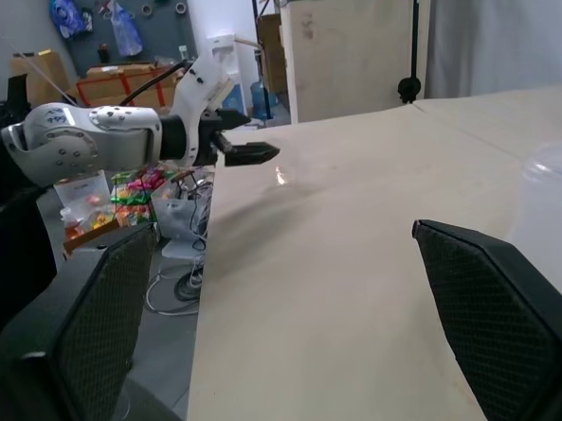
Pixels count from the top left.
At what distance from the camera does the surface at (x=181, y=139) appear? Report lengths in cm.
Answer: 38.7 centimeters
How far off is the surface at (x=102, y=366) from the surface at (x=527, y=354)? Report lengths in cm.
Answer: 7.3 centimeters
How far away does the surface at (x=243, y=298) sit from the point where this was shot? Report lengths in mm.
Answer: 307 millimeters
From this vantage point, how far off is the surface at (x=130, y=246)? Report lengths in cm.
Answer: 8.3 centimeters
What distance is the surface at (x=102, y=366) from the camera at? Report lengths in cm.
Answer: 6.6 centimeters
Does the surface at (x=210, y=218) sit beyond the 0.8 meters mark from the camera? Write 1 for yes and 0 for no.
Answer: 0
